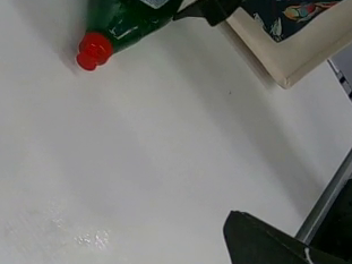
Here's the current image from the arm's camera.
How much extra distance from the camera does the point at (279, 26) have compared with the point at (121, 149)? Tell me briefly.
5.2 inches more distance.

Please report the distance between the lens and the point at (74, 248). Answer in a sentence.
It's about 14.2 inches away.

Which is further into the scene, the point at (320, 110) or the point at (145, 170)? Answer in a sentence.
The point at (320, 110) is further.

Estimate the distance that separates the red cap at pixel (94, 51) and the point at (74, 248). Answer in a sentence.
It's about 7.0 inches.

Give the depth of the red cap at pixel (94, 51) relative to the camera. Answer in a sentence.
I'd say 15.9 inches.

